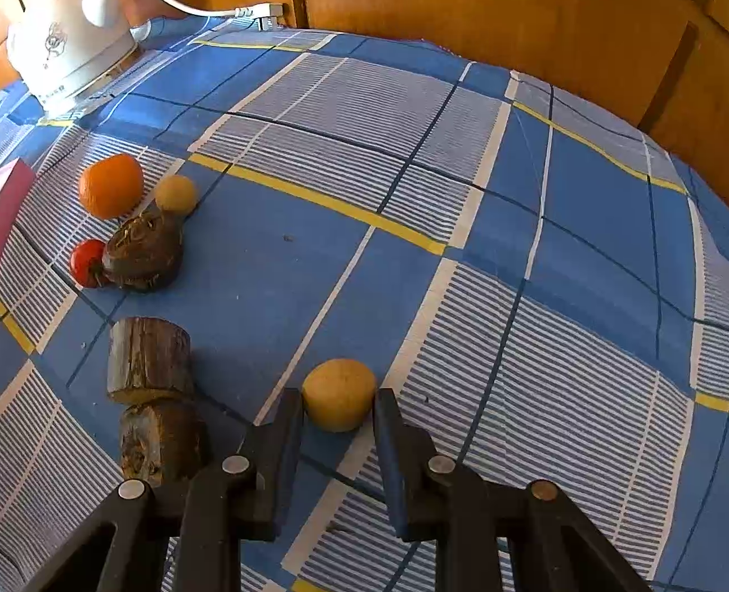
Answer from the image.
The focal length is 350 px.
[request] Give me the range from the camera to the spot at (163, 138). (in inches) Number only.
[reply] 7.8
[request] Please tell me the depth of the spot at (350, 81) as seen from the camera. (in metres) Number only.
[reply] 0.224
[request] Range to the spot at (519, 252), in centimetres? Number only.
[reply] 16.0
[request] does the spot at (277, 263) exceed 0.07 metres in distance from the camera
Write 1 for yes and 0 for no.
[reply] 1
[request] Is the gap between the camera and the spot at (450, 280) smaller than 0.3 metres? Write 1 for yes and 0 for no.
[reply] 1
